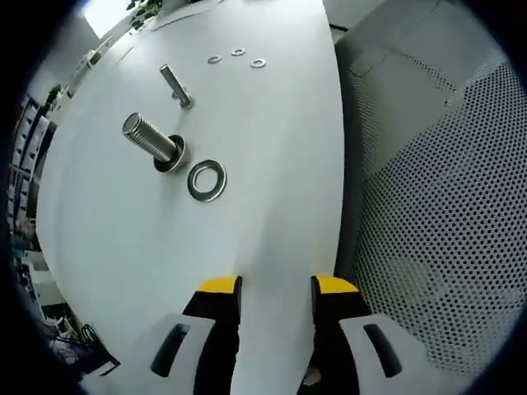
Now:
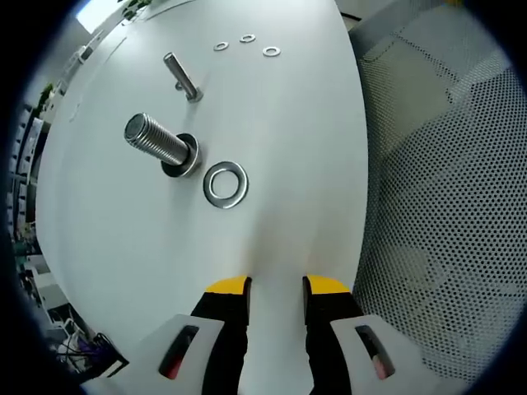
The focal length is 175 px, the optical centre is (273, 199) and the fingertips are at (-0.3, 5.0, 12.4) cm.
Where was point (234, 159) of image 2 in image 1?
[216, 158]
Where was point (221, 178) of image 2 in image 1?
[204, 174]
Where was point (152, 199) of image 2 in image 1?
[144, 193]
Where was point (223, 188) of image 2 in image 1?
[204, 183]
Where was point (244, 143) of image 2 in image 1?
[228, 145]
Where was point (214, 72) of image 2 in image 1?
[207, 82]
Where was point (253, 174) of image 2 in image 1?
[232, 171]
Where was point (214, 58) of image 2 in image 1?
[208, 70]
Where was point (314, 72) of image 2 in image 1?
[296, 81]
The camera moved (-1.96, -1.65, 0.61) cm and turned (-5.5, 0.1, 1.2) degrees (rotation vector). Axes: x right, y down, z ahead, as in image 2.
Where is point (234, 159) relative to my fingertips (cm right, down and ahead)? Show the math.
In image 1: (216, 158)
Lens distortion: too large to triangulate
Depth ≈ 13.2 cm
Right of the camera ≈ -3.1 cm
Down from the camera ≈ -3.2 cm
Offset = (right, down, depth) - fingertips = (-3.1, -3.2, 13.2) - (-0.3, 5.0, 12.4) = (-2.8, -8.2, 0.8) cm
Would closing now pinch that exact spot? no
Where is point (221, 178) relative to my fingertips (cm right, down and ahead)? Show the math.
In image 1: (204, 174)
Lens distortion: small
With the camera's turn undone = (204, 174) rotated by (5.5, -0.1, -1.2) degrees = (202, 158)
Shift in y = 158 - 178 = -20 px
Pixels from centre = 158 - 199 = -41 px
Depth = (focal length · move down - pixels from centre · move ahead) / shift = (175 · (-1.65) - (-41) · 0.61) / (-20) = (-288.75 - (-25.01)) / (-20) = -263.74 / (-20) = 13.2 cm
Right of the camera ≈ -4.1 cm
Down from the camera ≈ -1.7 cm
Offset = (right, down, depth) - fingertips = (-4.1, -1.7, 13.2) - (-0.3, 5.0, 12.4) = (-3.8, -6.7, 0.8) cm
Would closing now pinch that exact spot? no
